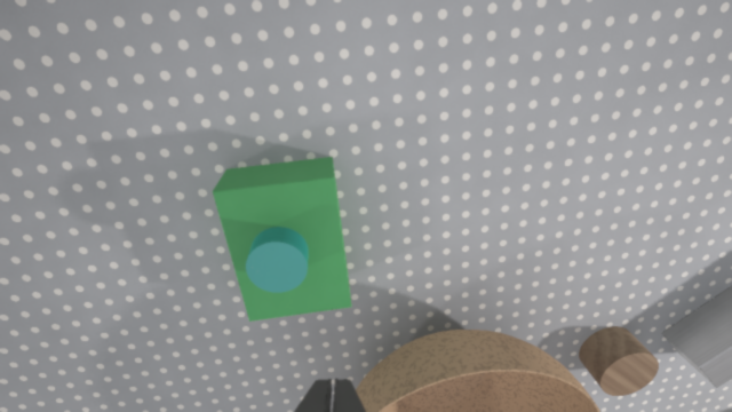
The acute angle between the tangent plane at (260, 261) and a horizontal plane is 0°.
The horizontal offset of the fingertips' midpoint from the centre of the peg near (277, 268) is 2.5 centimetres.
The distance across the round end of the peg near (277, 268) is 2.8 centimetres.
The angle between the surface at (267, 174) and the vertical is 0°.
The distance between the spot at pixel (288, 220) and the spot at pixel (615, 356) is 23.9 centimetres.
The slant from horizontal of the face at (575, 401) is 74°.
